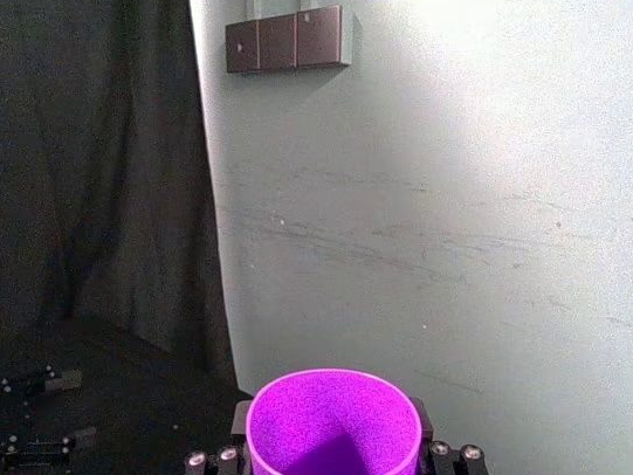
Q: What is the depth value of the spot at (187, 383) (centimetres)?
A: 67.6cm
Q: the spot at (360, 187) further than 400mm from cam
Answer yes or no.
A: yes
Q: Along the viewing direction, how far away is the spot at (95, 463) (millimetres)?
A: 523mm
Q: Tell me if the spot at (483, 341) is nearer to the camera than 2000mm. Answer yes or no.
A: yes
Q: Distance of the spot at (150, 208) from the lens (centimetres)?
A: 96.9cm
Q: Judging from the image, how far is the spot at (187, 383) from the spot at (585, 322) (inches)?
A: 22.8in
